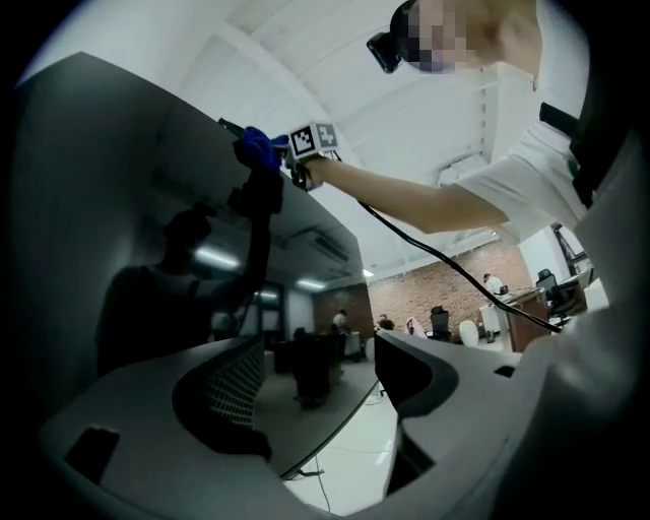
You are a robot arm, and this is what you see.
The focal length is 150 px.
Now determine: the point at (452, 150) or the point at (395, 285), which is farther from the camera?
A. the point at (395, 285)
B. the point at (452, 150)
A
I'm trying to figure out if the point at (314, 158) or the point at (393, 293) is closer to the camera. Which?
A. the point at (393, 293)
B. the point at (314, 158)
B
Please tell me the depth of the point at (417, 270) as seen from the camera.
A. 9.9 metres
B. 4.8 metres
B
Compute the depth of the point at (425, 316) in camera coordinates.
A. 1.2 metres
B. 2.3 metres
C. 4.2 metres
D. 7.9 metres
C
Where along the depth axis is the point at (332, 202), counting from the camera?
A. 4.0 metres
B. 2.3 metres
B
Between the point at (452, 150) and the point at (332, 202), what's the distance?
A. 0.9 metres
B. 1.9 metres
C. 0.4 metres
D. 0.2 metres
B
